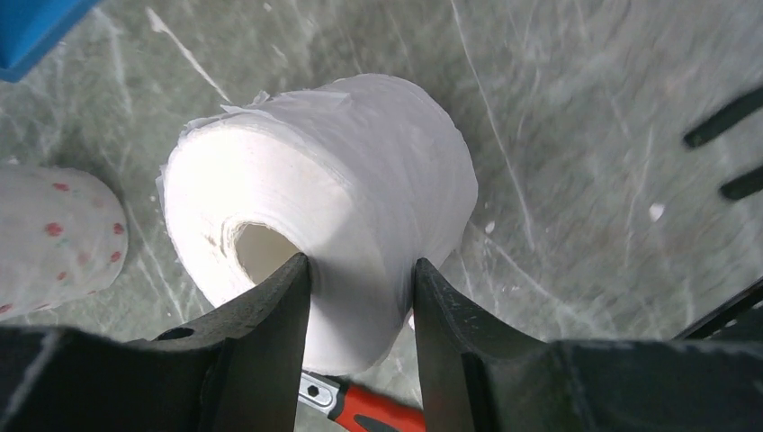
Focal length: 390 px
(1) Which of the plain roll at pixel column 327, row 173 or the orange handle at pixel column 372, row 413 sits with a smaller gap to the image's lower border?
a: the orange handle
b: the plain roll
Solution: a
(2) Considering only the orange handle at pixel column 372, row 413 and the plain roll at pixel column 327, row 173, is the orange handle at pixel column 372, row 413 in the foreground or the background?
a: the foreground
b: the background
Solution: b
